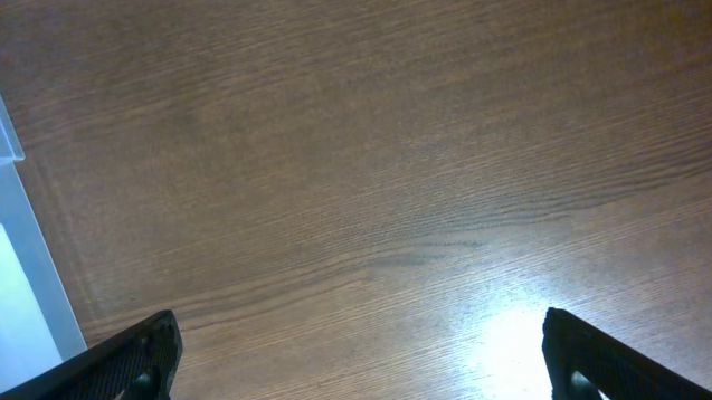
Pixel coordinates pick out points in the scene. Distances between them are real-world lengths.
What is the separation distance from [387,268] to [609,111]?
226mm

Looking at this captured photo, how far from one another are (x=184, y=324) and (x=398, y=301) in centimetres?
17.2

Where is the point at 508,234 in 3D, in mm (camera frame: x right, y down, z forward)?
(126, 28, 300)

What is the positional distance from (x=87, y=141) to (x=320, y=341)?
0.782 feet

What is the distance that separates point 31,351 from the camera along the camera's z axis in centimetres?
27.8

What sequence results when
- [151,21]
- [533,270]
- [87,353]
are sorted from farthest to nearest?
[533,270] > [151,21] > [87,353]

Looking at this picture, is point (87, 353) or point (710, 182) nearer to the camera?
point (87, 353)

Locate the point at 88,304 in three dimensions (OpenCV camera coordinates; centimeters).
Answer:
(-21.0, 8.2, 28.1)

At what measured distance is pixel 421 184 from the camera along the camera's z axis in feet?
0.96

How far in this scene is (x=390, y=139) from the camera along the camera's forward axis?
11.33 inches

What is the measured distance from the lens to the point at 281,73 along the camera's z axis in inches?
10.96

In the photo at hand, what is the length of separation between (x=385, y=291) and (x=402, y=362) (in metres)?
0.06

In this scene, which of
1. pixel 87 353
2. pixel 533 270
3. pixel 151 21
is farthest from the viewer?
pixel 533 270

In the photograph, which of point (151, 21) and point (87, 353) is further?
point (151, 21)

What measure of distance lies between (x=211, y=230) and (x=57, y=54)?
0.17 metres

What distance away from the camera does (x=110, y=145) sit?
0.27 meters

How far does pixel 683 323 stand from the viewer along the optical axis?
31.7 cm

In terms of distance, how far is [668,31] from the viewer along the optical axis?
0.976 feet

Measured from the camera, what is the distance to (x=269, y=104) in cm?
27.9

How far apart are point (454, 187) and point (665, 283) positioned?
20.7 cm

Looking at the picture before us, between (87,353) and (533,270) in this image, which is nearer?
(87,353)

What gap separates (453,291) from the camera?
300 mm

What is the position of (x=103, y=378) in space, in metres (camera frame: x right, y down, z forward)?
(-0.048, 0.034, 0.068)
